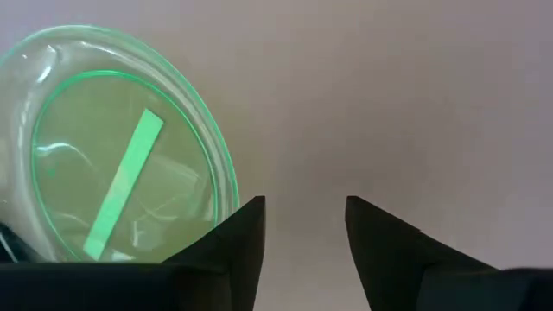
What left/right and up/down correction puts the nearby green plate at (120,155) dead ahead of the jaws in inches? left: 3.5 inches and up: 0.4 inches
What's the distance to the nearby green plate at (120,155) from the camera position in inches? 5.5 inches
